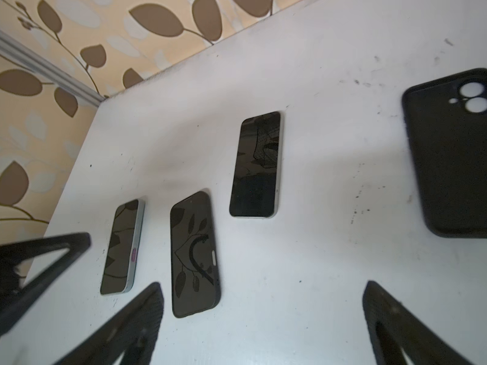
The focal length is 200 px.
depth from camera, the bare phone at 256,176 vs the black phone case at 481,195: farther
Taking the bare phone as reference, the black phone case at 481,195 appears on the right side in the photo.
